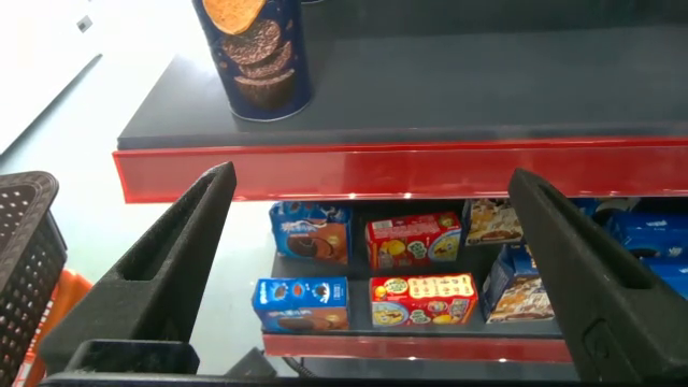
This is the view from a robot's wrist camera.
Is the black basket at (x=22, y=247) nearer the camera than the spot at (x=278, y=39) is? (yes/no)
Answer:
no
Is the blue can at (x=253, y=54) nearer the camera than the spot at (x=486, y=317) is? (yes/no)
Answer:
yes
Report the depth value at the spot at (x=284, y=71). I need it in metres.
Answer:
Estimated at 0.229 metres.
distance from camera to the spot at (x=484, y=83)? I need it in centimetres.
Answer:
I'd estimate 26.9 centimetres.
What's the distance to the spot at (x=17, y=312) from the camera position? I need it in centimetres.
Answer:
26.2 centimetres from the camera.
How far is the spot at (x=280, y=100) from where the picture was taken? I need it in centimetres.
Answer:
Around 24.1 centimetres.
